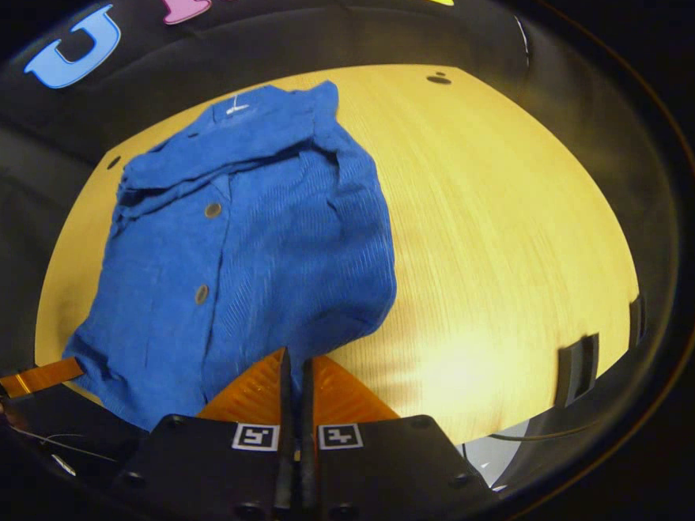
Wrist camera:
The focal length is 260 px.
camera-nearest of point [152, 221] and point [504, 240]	point [504, 240]
